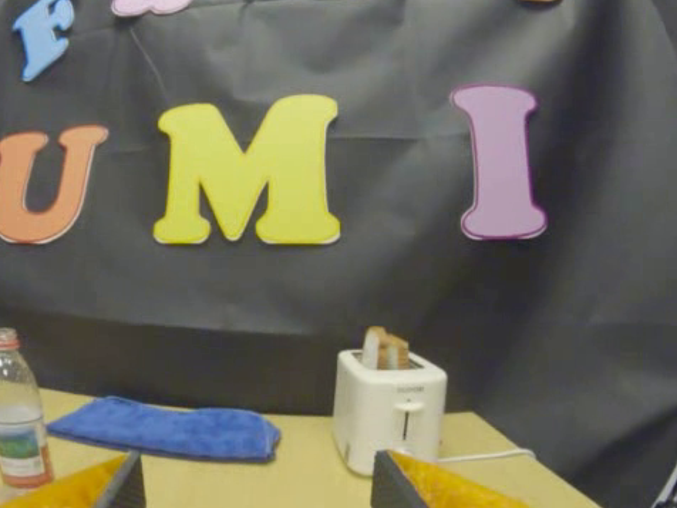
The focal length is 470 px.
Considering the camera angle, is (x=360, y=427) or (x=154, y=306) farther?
(x=154, y=306)

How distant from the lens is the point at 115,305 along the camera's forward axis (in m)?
0.837

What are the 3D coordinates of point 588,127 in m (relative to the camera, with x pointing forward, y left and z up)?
(0.742, -0.462, 0.263)

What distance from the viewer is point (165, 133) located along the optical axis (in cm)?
88.6

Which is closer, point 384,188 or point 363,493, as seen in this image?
point 363,493

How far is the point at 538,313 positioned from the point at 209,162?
67.4 cm

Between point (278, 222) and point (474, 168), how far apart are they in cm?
35.9

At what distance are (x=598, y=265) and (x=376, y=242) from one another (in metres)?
0.398

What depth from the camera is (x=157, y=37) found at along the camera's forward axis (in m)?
0.915

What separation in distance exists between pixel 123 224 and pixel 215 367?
376 mm

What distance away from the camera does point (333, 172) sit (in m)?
0.821

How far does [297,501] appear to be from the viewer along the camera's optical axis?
1.610 feet

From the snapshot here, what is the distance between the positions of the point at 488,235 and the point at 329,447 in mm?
464

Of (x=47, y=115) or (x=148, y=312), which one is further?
(x=47, y=115)

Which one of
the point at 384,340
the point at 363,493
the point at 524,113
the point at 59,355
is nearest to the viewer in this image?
the point at 363,493

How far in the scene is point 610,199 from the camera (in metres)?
0.728

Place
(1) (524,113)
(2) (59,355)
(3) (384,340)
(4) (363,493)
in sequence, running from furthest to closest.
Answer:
(2) (59,355)
(1) (524,113)
(3) (384,340)
(4) (363,493)

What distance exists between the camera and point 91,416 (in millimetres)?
670

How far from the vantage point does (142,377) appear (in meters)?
0.837

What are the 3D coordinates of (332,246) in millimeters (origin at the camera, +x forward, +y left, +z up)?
(806, 10, 15)

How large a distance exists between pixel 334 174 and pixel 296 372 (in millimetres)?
403

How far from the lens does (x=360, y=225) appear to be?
2.623 feet

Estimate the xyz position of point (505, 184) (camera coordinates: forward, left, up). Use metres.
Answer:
(0.755, -0.286, 0.136)
